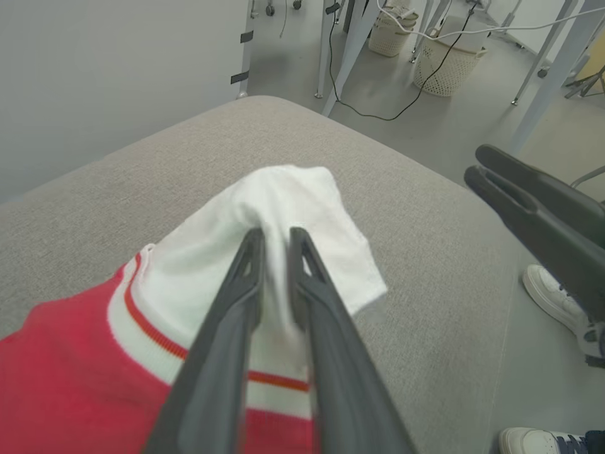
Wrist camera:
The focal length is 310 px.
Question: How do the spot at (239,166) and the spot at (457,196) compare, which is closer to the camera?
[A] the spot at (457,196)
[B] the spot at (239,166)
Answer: B

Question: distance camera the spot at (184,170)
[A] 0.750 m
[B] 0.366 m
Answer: B

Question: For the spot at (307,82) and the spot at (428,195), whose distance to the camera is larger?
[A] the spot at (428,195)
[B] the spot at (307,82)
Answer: B

